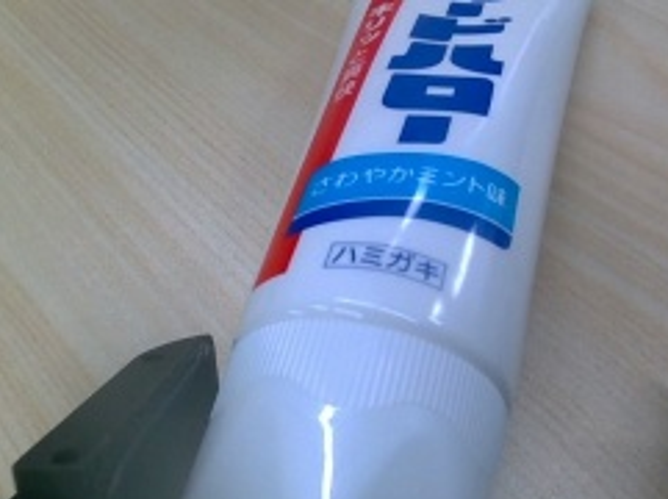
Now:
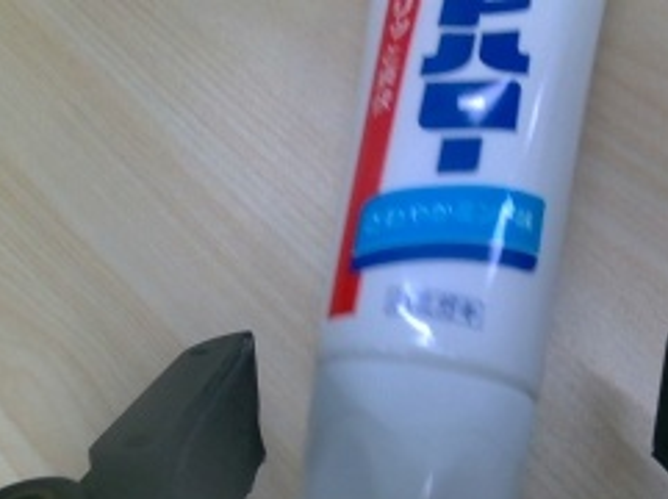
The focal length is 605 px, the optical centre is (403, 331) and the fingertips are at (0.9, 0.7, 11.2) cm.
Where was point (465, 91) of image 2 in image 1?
[434, 82]
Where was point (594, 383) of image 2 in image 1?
[580, 430]
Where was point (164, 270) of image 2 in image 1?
[78, 285]
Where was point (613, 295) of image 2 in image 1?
[596, 333]
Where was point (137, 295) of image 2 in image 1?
[37, 310]
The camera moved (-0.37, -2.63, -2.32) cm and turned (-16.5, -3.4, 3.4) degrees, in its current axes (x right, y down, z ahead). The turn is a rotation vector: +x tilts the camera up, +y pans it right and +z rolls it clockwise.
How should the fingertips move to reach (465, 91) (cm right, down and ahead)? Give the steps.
Match in image 1: (434, 82)
Lens distortion: small
With the camera's turn undone = (434, 82) rotated by (16.5, 3.4, -3.4) degrees = (456, -162)
Parallax in y = -162 - 91 = -253 px
Pixels from centre = -162 - 331 = -493 px
Depth = (focal length * move down - pixels from centre * move ahead) / parallax = (605 * (-2.63) - (-493) * (-2.32)) / (-253) = (-1591.15 - 1143.76) / (-253) = -2734.91 / (-253) = 10.8 cm
Right of the camera = (x - centre x) * depth / focal length = (465 - 403) * 10.8 / 605 = 1.1 cm
Down from the camera = (y - centre y) * depth / focal length = (91 - 331) * 10.8 / 605 = -4.3 cm
From the fingertips = (right, down, depth) - fingertips = (1.1, -4.3, 10.8) - (0.9, 0.7, 11.2) = (0.2, -5.0, -0.4) cm
Would closing now pinch that exact spot? no
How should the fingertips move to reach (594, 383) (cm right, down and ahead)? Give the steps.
Match in image 1: (580, 430)
Lens distortion: small
With the camera's turn undone = (580, 430) rotated by (16.5, 3.4, -3.4) degrees = (620, 243)
Parallax in y = 243 - 383 = -140 px
Pixels from centre = 243 - 331 = -88 px
Depth = (focal length * move down - pixels from centre * move ahead) / parallax = (605 * (-2.63) - (-88) * (-2.32)) / (-140) = (-1591.15 - 204.16) / (-140) = -1795.31 / (-140) = 12.8 cm
Right of the camera = (x - centre x) * depth / focal length = (594 - 403) * 12.8 / 605 = 4.0 cm
Down from the camera = (y - centre y) * depth / focal length = (383 - 331) * 12.8 / 605 = 1.1 cm
From the fingertips = (right, down, depth) - fingertips = (4.0, 1.1, 12.8) - (0.9, 0.7, 11.2) = (3.1, 0.4, 1.6) cm
Would closing now pinch that exact spot? maybe
